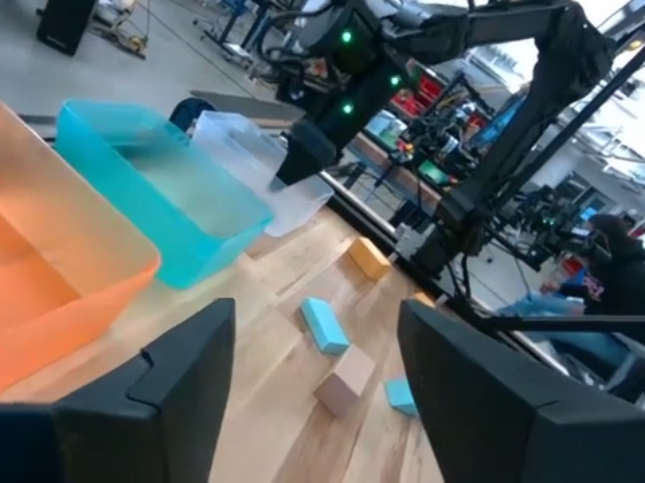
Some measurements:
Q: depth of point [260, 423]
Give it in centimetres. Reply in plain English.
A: The camera's distance to point [260, 423] comes out to 30.1 cm.
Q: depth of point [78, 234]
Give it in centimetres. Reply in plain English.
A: The camera's distance to point [78, 234] comes out to 28.1 cm.
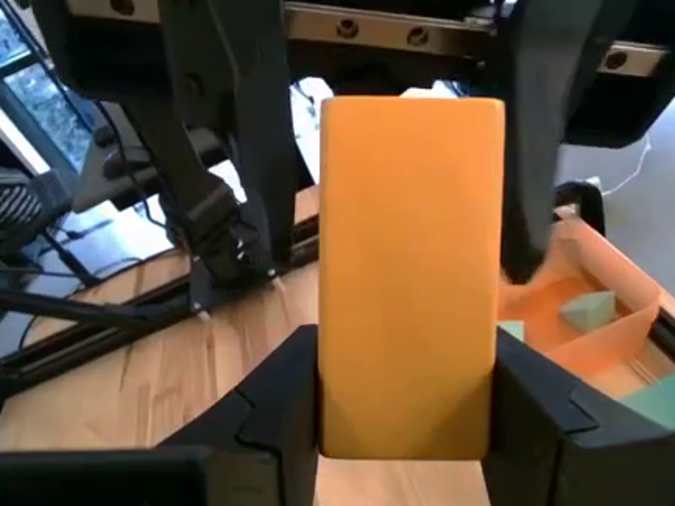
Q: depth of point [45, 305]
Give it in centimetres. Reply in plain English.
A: The camera's distance to point [45, 305] comes out to 63.6 cm.
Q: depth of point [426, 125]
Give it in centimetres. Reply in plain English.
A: The camera's distance to point [426, 125] comes out to 8.1 cm.
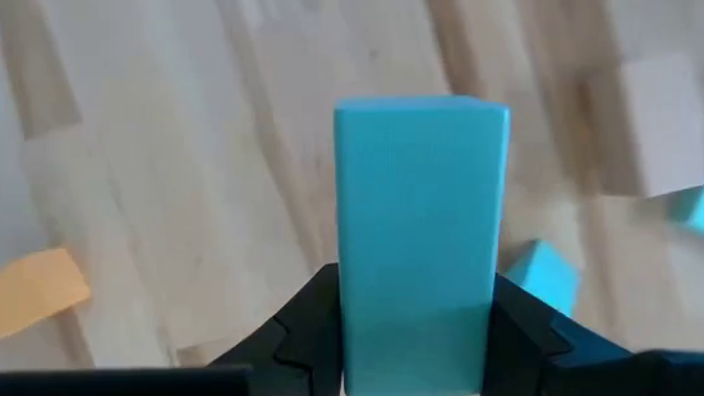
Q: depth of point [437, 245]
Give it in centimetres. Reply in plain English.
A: The camera's distance to point [437, 245] comes out to 7.4 cm.
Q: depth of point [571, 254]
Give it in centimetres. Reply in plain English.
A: The camera's distance to point [571, 254] comes out to 21.4 cm.
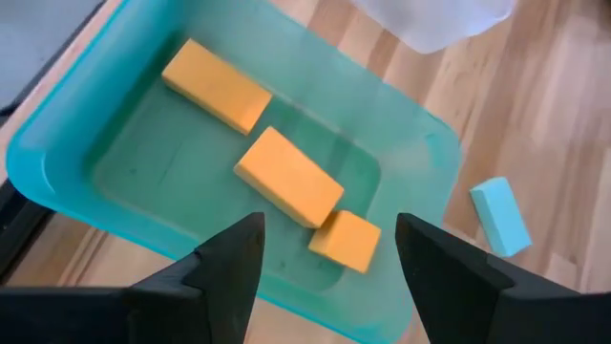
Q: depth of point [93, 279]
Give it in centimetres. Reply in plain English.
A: The camera's distance to point [93, 279] comes out to 16.8 cm.
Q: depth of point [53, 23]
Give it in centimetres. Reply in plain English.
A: The camera's distance to point [53, 23] comes out to 18.0 cm.
